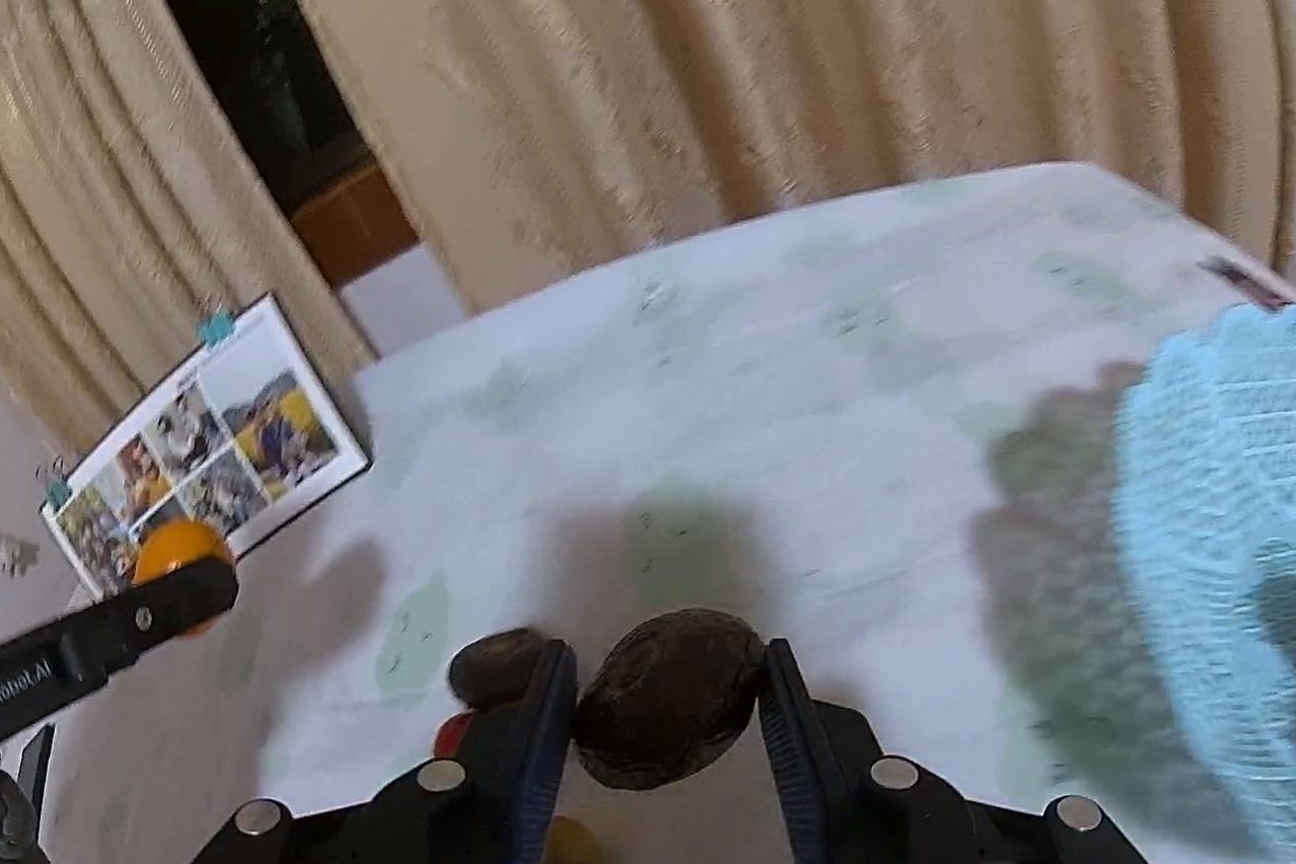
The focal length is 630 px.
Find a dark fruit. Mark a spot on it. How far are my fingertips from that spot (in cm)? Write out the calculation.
Where the fingertips would meet: at (666, 672), depth ≈ 12.9 cm
Dark fruit: at (670, 696), depth ≈ 10.4 cm
Ahead = object depth - fingertip depth = 10.4 - 12.9 = -2.5 cm
Right of the fingertips ≈ 0.0 cm
Down from the fingertips ≈ -0.3 cm
Straight-line distance = sqrt(ahead^2 + right^2 + down^2) = sqrt((-2.5)^2 + 0.0^2 + (-0.3)^2) = 2.5 cm
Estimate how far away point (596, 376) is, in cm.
36.9
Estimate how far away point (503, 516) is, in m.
0.309
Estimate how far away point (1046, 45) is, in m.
0.470
